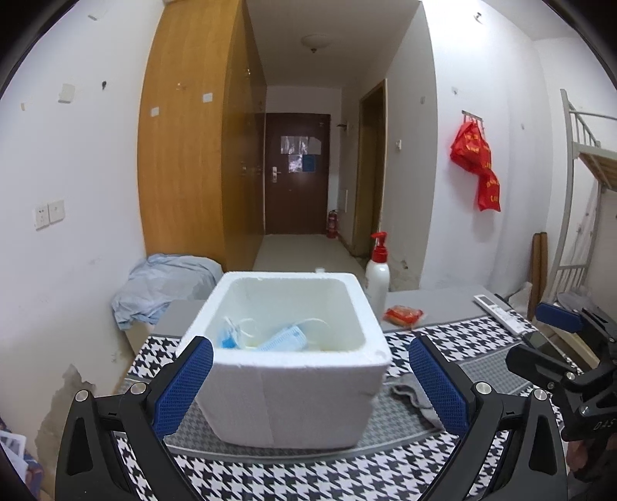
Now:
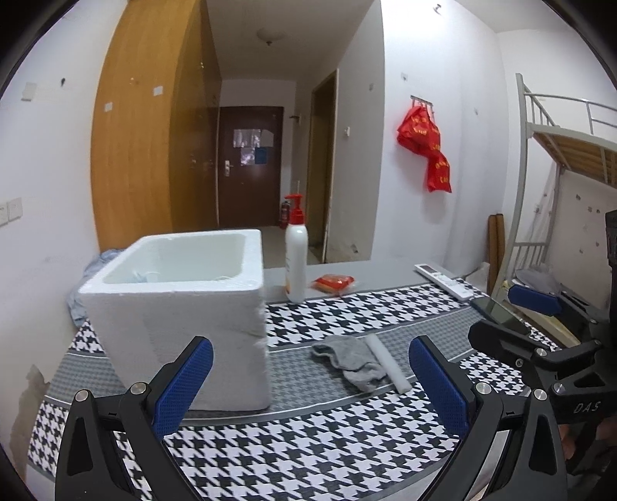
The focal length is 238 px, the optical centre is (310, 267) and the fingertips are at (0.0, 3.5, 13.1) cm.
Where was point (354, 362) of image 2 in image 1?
[429, 400]
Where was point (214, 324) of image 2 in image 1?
[338, 391]
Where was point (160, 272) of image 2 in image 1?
[253, 317]
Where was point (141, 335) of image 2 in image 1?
[256, 399]
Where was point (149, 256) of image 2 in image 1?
[237, 297]
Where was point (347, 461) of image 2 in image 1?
[422, 488]
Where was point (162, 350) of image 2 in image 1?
[276, 412]
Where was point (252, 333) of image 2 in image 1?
[369, 393]
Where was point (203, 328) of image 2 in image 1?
[324, 394]
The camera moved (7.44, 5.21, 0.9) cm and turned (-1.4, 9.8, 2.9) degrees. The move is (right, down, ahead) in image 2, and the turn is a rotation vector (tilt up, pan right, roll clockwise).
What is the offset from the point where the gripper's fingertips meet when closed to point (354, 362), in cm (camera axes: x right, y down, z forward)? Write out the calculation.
Same point in image 1: (429, 400)
Lens distortion: too large to triangulate
Estimated depth ~ 29.7 cm
Right of the camera ~ 5.9 cm
Down from the camera ~ 12.7 cm
From the fingertips = (right, down, depth) - fingertips = (5.9, 12.7, 29.7) - (0.0, 3.5, 13.1) = (5.9, 9.2, 16.6) cm
Between the fingers? no
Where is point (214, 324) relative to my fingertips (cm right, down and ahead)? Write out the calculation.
Same point in image 1: (338, 391)
Lens distortion: too large to triangulate
Estimated depth ~ 17.2 cm
Right of the camera ~ -7.5 cm
Down from the camera ~ 4.4 cm
From the fingertips = (right, down, depth) - fingertips = (-7.5, 4.4, 17.2) - (0.0, 3.5, 13.1) = (-7.5, 0.9, 4.1) cm
Between the fingers? no
